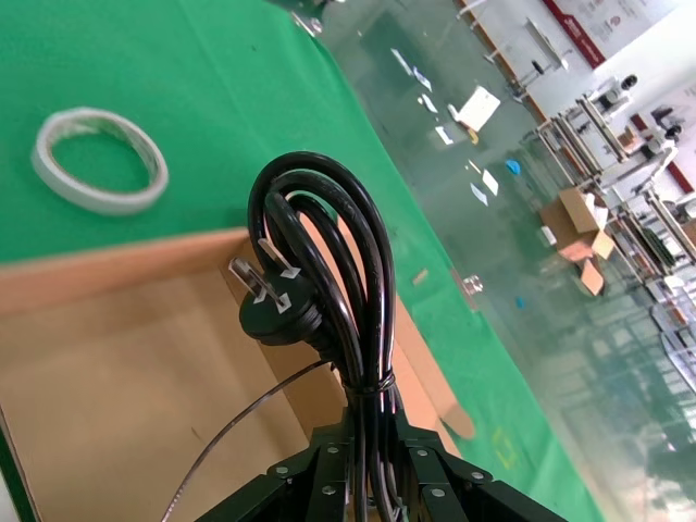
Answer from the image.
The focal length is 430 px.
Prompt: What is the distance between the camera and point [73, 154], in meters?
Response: 0.324 m.

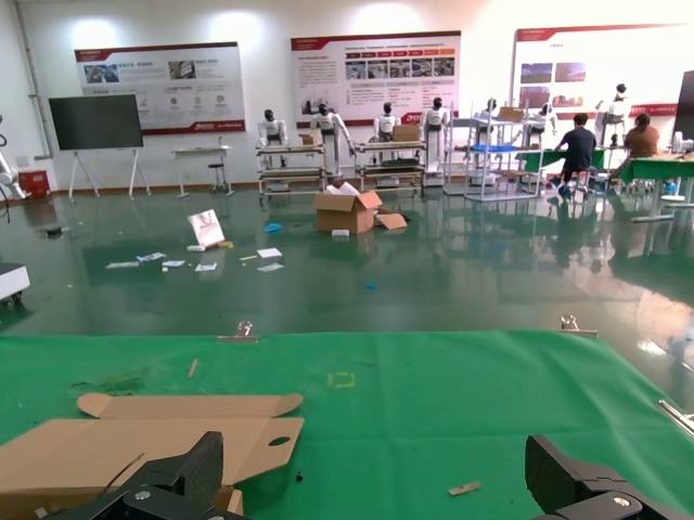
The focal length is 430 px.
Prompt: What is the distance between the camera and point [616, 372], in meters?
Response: 0.617 m.

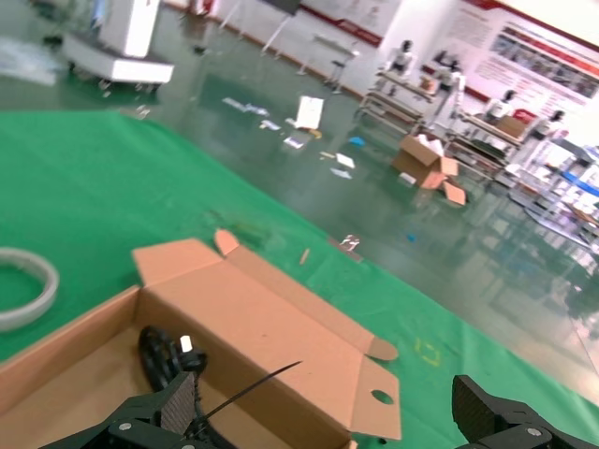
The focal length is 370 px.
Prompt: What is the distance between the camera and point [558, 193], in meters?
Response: 5.866 m.

